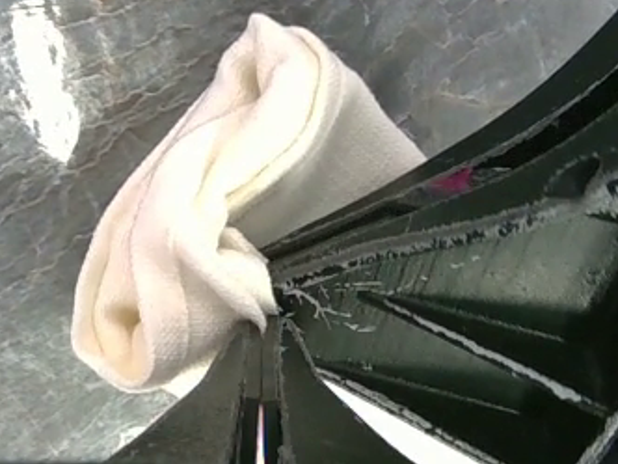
The Euclidean distance from the gripper fingertips to the cloth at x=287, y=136 is 4 centimetres.
